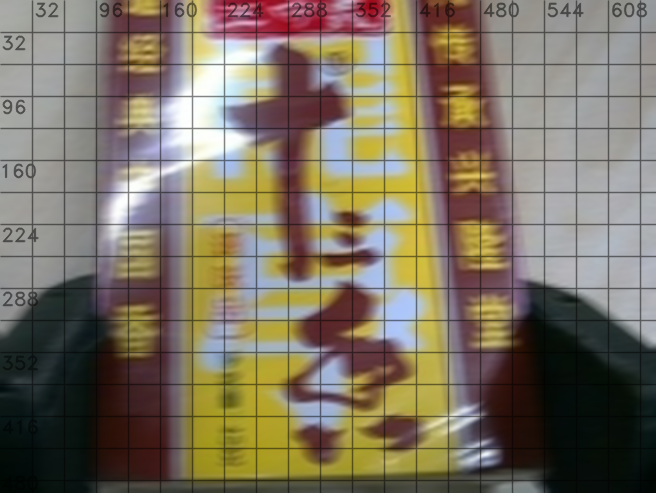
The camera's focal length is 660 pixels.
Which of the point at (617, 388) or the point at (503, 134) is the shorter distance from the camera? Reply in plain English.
In this photo, of the point at (617, 388) and the point at (503, 134), the one closer to the camera is the point at (617, 388).
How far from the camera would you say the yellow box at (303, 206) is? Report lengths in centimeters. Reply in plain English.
The yellow box at (303, 206) lies at roughly 8.4 cm from the camera.
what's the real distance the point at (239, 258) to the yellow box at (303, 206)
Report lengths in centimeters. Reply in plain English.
Between the point at (239, 258) and the yellow box at (303, 206), the distance is 1.0 cm.
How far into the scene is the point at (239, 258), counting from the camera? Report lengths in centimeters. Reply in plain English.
The point at (239, 258) is at a depth of 8.1 cm.
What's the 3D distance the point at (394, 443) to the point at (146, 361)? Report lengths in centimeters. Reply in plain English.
A string stretched from the point at (394, 443) to the point at (146, 361) would measure 3.0 cm.
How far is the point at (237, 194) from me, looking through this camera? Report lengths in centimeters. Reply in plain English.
The image puts the point at (237, 194) at a depth of 8.3 cm.
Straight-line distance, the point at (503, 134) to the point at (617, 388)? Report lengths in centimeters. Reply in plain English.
A string stretched from the point at (503, 134) to the point at (617, 388) would measure 6.9 cm.
